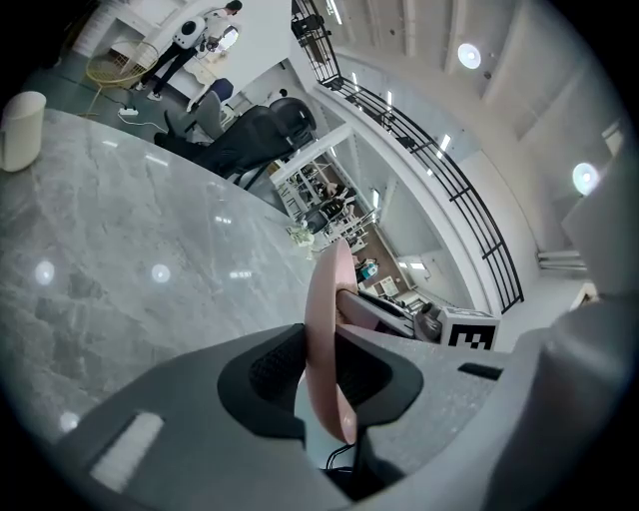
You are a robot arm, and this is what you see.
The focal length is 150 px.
Find the real distance, not the image one, between the spot at (318, 354) and the spot at (269, 215).
approximately 26.2 inches
Which is closer: the spot at (387, 183), the spot at (351, 289)?
the spot at (351, 289)
Estimate depth: the spot at (380, 276).
approximately 198.8 inches
Determine whether the spot at (269, 215) is located at a distance greater than 13 inches from the camera.
yes
Estimate depth: the spot at (318, 354).
approximately 3.6 inches
